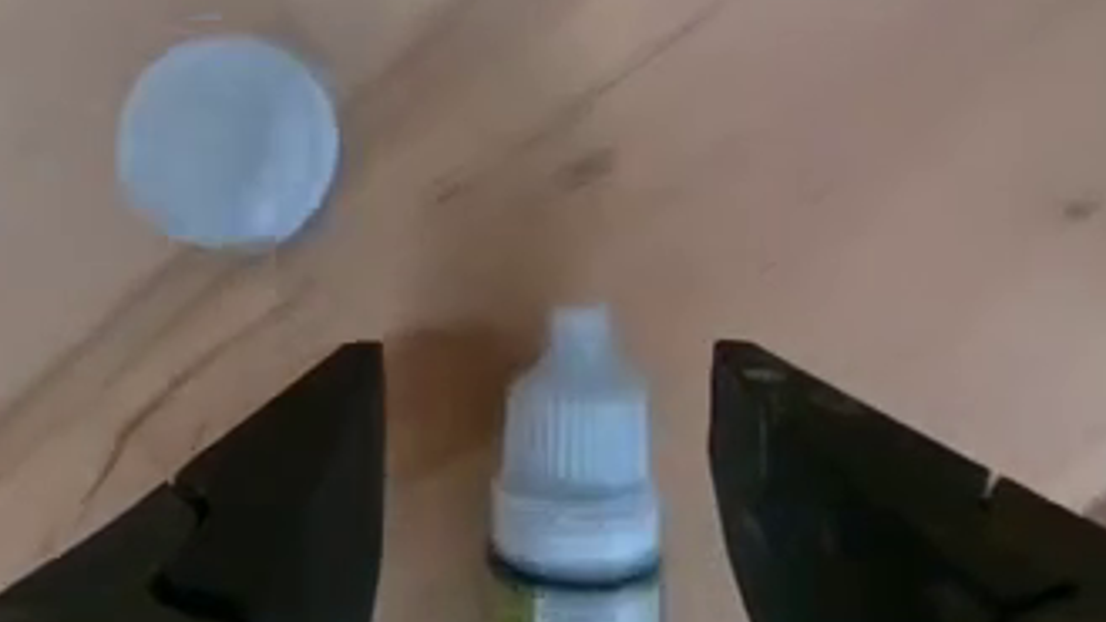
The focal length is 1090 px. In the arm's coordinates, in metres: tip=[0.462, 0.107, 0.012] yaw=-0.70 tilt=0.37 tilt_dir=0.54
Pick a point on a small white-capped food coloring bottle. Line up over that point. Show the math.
Small white-capped food coloring bottle: pixel (566, 549)
Where the gripper would land: (554, 379)
Offset right in the image ≈ 0.001 m
Offset up in the image ≈ -0.016 m
Image right, in the arm's axes = (cos(yaw), sin(yaw)) = (cos(-0.70), sin(-0.70)) = (0.765, -0.644)
Image up, in the arm's axes = (-sin(yaw), cos(yaw)) = (0.644, 0.765)
Move = offset right × image right + offset up × image up = 0.001 × (0.765, -0.644) + (-0.016) × (0.644, 0.765) = (-0.010, -0.013) m
Target = tip + move = (0.462, 0.107) + (-0.010, -0.013) = (0.452, 0.094) m
Length of the move = √((-0.010)² + (-0.013)²) = 0.016 m
Lined up to begin with (within 0.02 m)? 0.016 < 0.02, so yes
